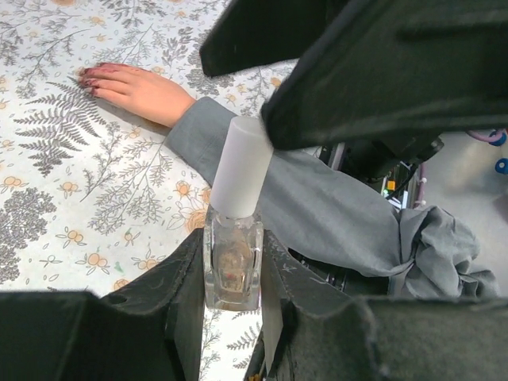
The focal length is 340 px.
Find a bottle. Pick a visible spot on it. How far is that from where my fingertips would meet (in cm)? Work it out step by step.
Where the fingertips would meet: pixel (233, 237), depth ~ 14.9 cm
Bottle: pixel (232, 229), depth ~ 11.5 cm
Ahead = object depth - fingertip depth = 11.5 - 14.9 = -3.4 cm
Right of the fingertips ~ 0.0 cm
Down from the fingertips ~ -0.7 cm
Distance = sqrt(ahead**2 + right**2 + down**2) = sqrt((-3.4)**2 + 0.0**2 + (-0.7)**2) = 3.5 cm
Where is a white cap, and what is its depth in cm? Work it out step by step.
Location: (247, 150)
Edge pixels: (229, 216), (257, 118)
Apparent size = sqrt((257 - 229)**2 + (216 - 118)**2) = 102 px
Actual size ~ 3.3 cm
Distance = focal length * actual size / apparent size = 340 * 3.3 / 102 = 11.0 cm
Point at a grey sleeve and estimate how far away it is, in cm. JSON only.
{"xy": [331, 218], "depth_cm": 40.9}
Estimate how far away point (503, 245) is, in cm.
53.0
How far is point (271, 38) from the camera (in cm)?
13.2
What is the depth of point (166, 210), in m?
0.411
